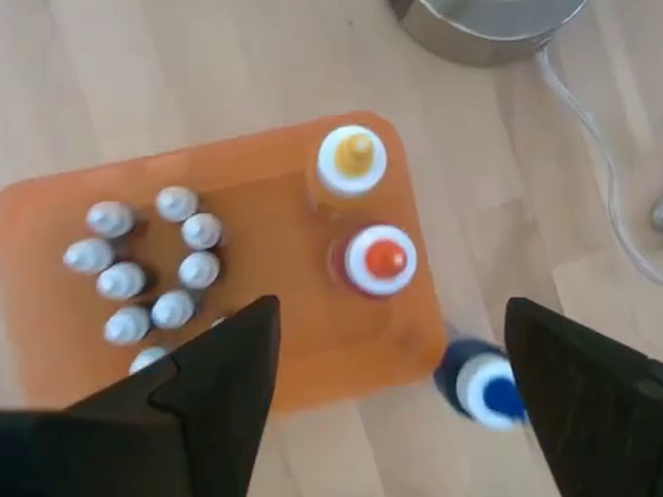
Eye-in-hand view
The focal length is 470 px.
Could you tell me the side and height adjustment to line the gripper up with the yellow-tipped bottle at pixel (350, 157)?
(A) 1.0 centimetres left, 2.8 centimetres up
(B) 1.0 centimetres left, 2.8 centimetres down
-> A
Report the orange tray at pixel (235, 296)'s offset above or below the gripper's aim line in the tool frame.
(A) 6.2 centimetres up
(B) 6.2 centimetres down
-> B
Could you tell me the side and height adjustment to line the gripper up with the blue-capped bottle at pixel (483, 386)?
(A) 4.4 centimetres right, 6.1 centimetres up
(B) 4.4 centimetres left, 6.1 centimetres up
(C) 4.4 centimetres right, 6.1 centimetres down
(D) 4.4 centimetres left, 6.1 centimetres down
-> C
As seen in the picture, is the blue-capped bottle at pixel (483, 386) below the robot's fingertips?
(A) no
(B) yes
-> B
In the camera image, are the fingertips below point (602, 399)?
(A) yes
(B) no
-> B
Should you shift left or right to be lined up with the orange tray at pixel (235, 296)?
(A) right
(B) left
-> B
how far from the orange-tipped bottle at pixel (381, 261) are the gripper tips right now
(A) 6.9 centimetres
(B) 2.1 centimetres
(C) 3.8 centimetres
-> A
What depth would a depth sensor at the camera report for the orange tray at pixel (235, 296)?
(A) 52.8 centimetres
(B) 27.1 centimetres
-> B
